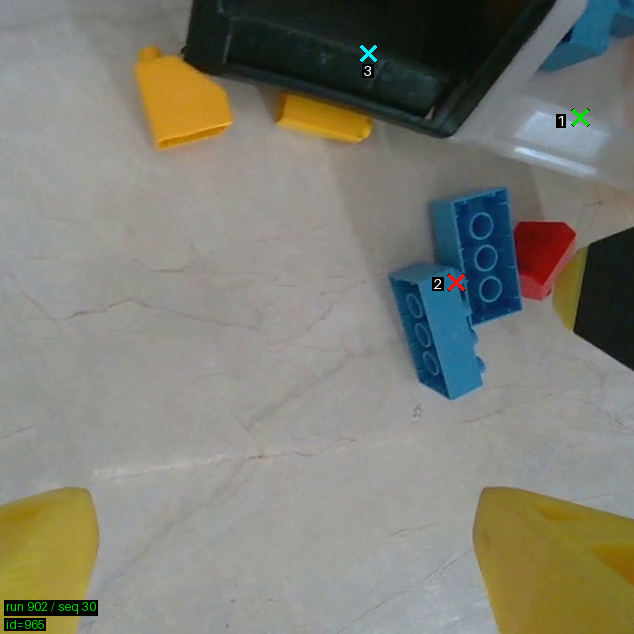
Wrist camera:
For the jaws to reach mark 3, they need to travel 34 mm right, 77 mm up and 158 mm forward.
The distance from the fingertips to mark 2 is 179 mm.
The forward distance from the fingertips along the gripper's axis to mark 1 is 177 mm.
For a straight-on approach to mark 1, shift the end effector 133 mm right and 52 mm up.
